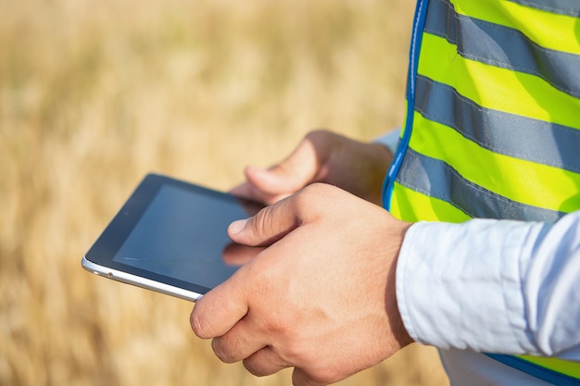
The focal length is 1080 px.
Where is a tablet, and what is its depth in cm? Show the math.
Position in the image: (170, 239)
Endpoints: (81, 263), (261, 205)
Span in pixels = √((261 − 81)² + (263 − 205)²) = 189 px
Actual span ≈ 13.0 cm
Distance from the camera = focal length × actual span ÷ span in pixels = 1080 × 13.0 ÷ 189 = 74.3 cm
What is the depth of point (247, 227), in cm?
66.7
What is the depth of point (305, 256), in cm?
60.0
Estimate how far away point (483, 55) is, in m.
0.621
